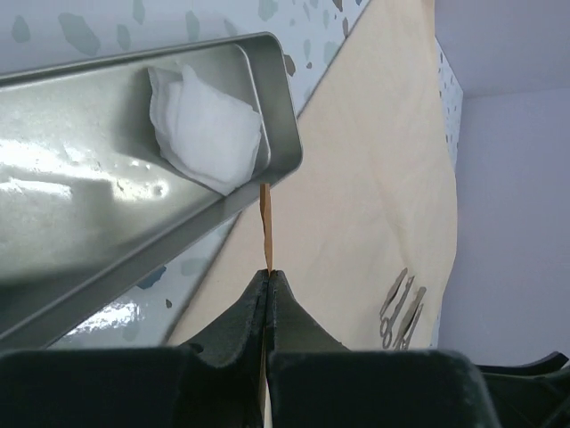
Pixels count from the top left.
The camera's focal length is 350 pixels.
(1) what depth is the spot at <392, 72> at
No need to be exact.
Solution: ~43 cm
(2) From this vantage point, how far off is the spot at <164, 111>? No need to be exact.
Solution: ~16 cm
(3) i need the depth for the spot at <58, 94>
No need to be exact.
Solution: ~14 cm
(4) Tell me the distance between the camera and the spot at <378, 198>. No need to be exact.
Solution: ~43 cm
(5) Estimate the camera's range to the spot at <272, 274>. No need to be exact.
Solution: ~13 cm
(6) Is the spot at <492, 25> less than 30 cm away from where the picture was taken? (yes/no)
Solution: no
